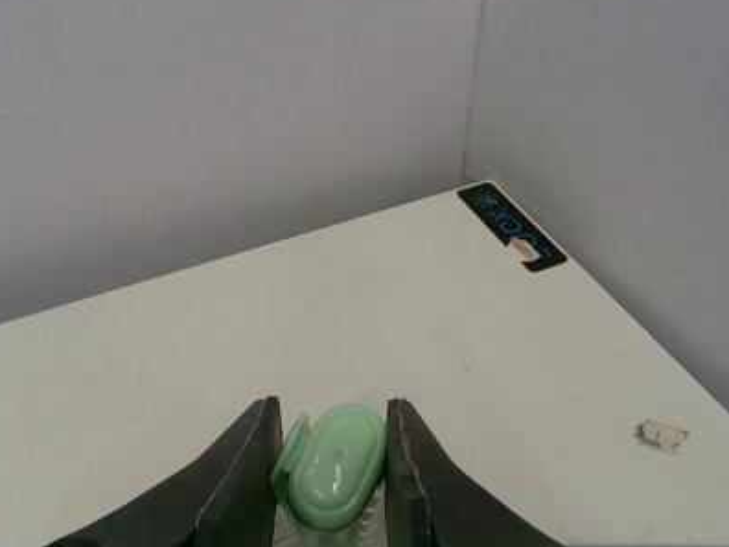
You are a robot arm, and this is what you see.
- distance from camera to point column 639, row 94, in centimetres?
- ~44.9 cm.
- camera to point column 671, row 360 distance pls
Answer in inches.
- ~18.4 in.
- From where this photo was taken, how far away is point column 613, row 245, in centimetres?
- ~51.0 cm.
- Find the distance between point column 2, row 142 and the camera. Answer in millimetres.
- ~450 mm.
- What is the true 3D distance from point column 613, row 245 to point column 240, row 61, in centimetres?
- ~28.5 cm.
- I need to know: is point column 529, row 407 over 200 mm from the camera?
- Yes.
